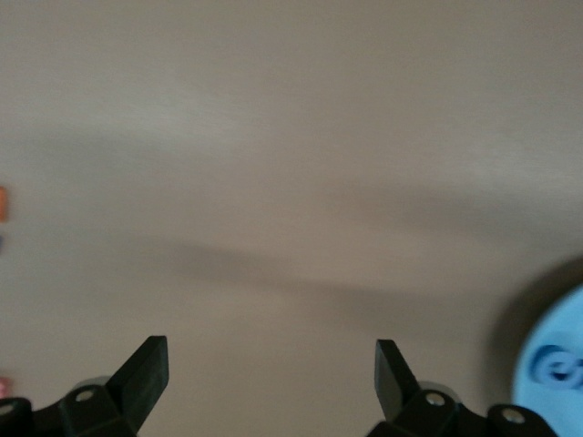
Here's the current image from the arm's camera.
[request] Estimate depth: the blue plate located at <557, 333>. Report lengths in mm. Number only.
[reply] 261
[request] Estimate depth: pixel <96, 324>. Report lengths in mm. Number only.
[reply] 304
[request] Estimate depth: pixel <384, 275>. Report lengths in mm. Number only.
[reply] 272
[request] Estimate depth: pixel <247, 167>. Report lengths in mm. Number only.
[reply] 270
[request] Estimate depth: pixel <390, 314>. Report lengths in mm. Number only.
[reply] 277
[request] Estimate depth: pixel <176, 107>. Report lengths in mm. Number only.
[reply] 268
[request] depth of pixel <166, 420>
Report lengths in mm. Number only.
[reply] 312
